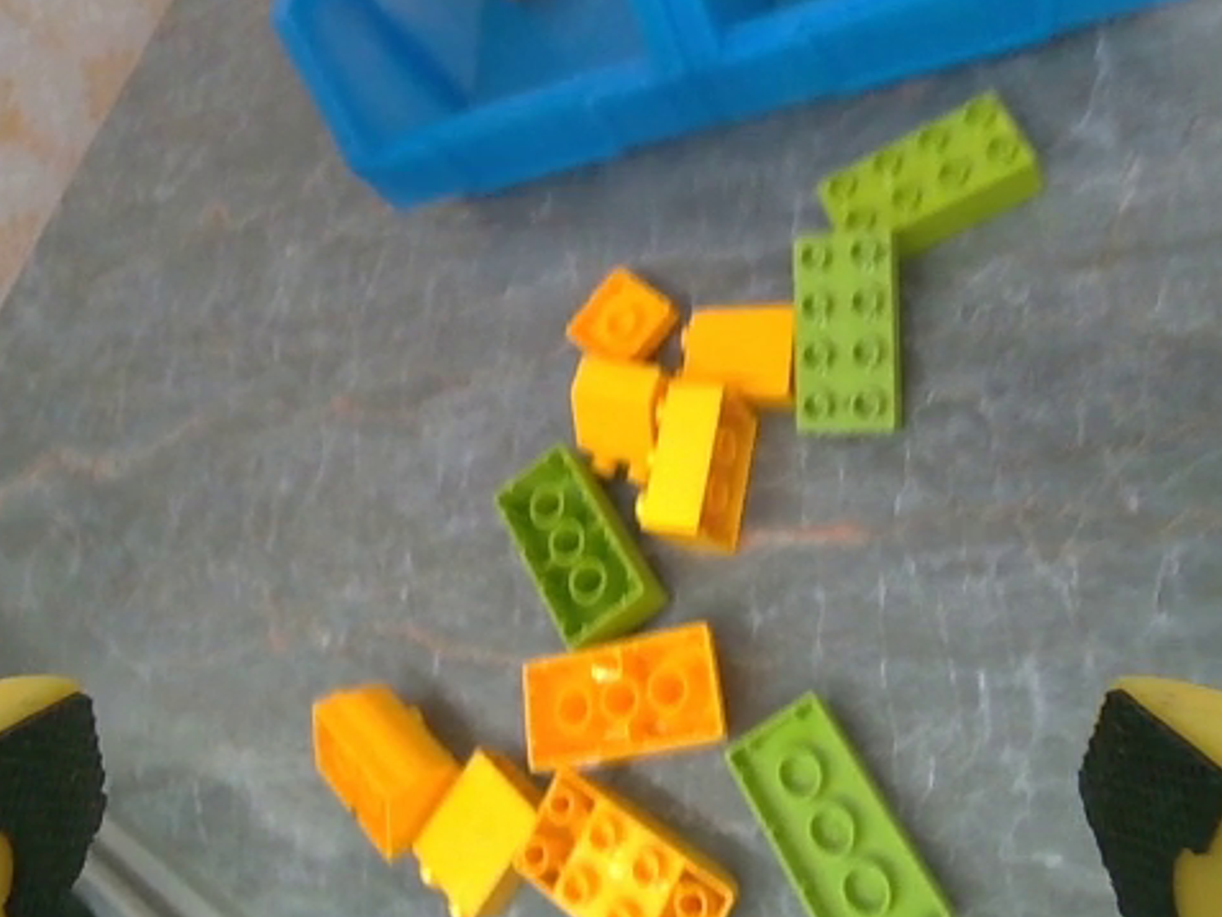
Query: Printing this photo line by line beginning at the top, would the green brick located at (x=874, y=905) start printing earlier than the lime brick located at (x=967, y=165)?
Options: yes | no
Result: no
Query: Moving the lime brick located at (x=967, y=165) the greatest distance sideways to touch a side border, which border, left or right, would it touch?
Options: right | left
Result: left
Query: Cropping away the upper part of the picture bit by bit, which of the lime brick located at (x=967, y=165) or the green brick located at (x=874, y=905) is the last to remain?
Options: the lime brick | the green brick
Result: the green brick
